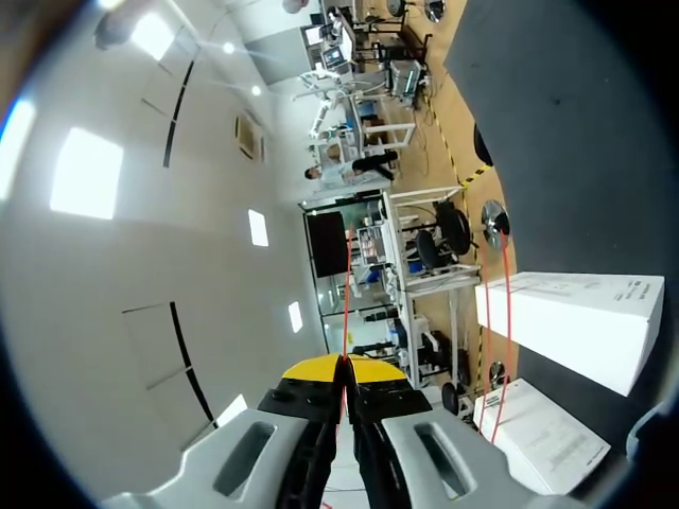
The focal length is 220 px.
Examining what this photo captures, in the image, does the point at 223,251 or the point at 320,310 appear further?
the point at 320,310

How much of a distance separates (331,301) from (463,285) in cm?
443.9

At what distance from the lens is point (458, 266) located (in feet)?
6.74

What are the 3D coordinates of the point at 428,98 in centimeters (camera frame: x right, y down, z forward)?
(87.1, -169.4, 178.4)

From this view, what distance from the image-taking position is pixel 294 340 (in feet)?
14.18

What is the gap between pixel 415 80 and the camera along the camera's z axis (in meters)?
1.64

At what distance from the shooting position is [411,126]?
2.40m

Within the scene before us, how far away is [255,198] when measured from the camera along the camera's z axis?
359.6cm

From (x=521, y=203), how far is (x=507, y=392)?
333mm

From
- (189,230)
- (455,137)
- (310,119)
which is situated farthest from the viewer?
(310,119)

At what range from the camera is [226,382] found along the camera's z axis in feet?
6.31

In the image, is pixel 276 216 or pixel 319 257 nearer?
pixel 319 257

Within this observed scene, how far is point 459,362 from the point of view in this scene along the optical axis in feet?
7.08

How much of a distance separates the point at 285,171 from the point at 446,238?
13.618 ft

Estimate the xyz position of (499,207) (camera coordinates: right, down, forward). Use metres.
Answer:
(1.068, -0.360, 1.256)

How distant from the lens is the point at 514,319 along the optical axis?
20.3 cm

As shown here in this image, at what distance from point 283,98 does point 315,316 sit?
5.78 metres
